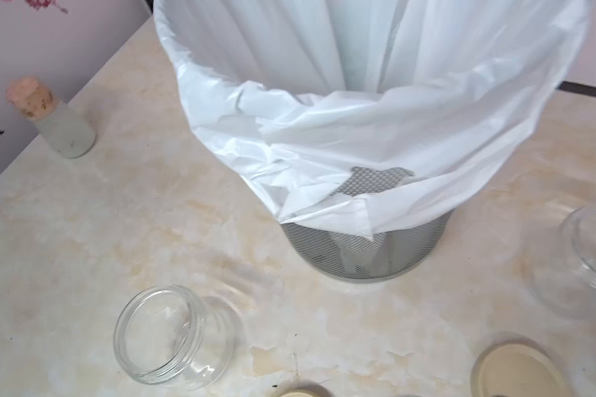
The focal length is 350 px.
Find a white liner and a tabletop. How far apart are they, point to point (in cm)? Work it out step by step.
White liner: pixel (370, 58), depth ≈ 37.3 cm
Tabletop: pixel (46, 247), depth ≈ 49.7 cm
Difference in the image plane ≈ 48.4 cm
Depth difference = 49.7 − 37.3 = 12.4 cm
Total distance = √(difference in the image plane² + depth difference²) = √(48.4² + 12.4²) = 50.0 cm
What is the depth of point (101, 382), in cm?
40.2
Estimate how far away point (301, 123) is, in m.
0.154
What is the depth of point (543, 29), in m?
0.161
